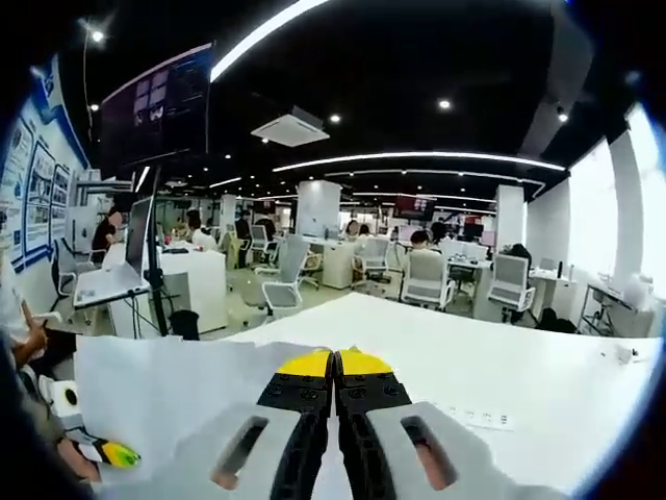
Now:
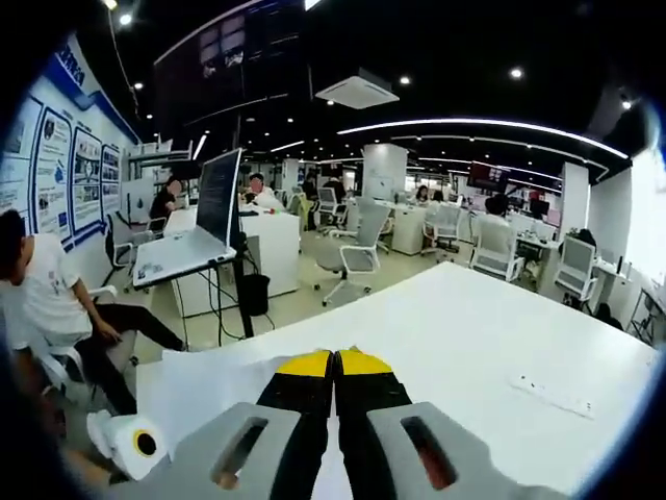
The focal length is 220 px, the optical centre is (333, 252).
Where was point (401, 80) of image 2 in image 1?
[331, 119]
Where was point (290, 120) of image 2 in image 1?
[228, 156]
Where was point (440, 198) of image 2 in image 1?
[367, 231]
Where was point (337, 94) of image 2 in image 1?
[271, 132]
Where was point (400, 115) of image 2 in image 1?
[333, 151]
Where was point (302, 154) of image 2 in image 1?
[239, 191]
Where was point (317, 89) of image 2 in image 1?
[253, 127]
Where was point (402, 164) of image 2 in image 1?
[335, 199]
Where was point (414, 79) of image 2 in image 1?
[344, 117]
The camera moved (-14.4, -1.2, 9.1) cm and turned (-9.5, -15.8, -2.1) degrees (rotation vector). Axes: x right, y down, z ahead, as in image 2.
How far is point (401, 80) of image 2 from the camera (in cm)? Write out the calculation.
In image 1: (331, 119)
Lens distortion: too large to triangulate
Estimated depth ≈ 228.3 cm
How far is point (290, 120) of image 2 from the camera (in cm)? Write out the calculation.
In image 1: (228, 156)
Lens distortion: too large to triangulate
Estimated depth ≈ 421.4 cm
